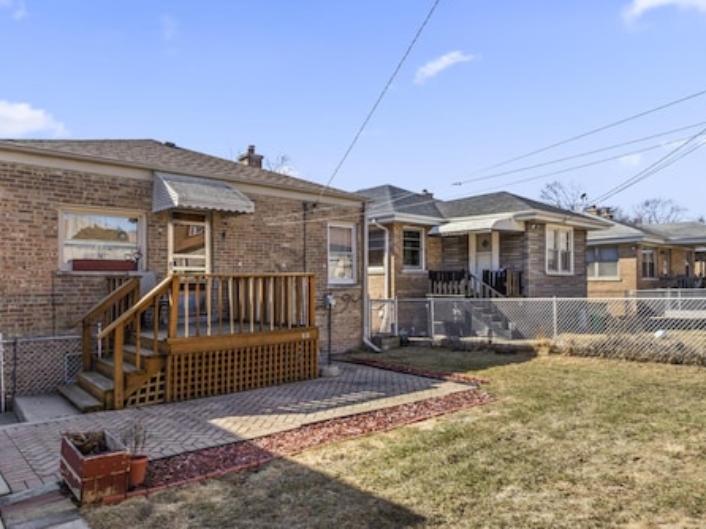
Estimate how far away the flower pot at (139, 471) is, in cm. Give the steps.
Opposite edges: (139, 455), (137, 487)
Actual size ≈ 27.1 cm
Size in the image = √((139 - 137)² + (487 - 455)²) = 32 px
Focal length ≈ 500 px
Distance from the camera = focal length × actual size / size in the image = 500 × 27.1 / 32 = 423.4 cm
